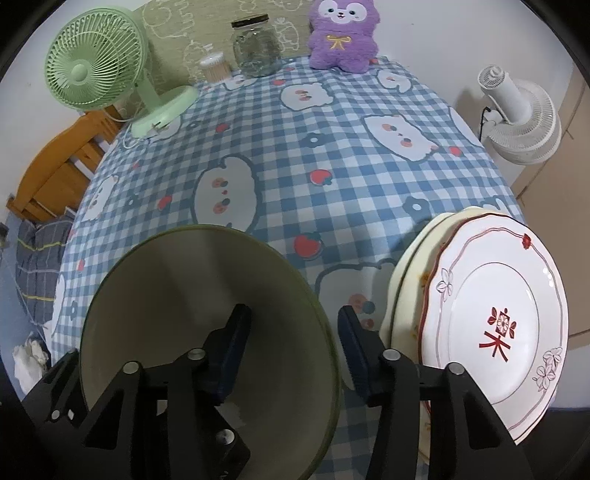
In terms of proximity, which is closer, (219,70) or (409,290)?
(409,290)

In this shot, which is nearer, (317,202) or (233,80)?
(317,202)

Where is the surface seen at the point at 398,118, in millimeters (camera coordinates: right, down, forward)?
(147, -189, 253)

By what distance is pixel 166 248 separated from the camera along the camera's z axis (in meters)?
0.102

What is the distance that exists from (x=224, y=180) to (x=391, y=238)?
18.6cm

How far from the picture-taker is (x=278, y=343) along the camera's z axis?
0.106 meters

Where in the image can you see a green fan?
[96, 62]

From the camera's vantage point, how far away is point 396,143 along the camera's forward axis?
9.15 inches

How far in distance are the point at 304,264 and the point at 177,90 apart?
49.7 centimetres

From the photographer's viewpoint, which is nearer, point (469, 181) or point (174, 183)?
point (469, 181)

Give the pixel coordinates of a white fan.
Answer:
(523, 114)

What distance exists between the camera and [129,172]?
0.289 metres

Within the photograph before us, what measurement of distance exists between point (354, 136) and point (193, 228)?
22.9 centimetres

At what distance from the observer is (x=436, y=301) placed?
0.111m

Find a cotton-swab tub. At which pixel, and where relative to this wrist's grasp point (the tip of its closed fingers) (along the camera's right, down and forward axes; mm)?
(216, 66), offset (-158, -415, 196)

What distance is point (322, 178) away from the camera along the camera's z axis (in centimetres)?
22.1

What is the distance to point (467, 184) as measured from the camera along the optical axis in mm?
196

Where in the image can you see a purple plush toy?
(342, 33)

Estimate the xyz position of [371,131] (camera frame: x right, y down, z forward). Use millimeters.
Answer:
(98, -154, 245)

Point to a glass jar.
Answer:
(254, 48)

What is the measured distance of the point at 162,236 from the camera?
9.8 cm

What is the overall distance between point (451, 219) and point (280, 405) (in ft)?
0.555
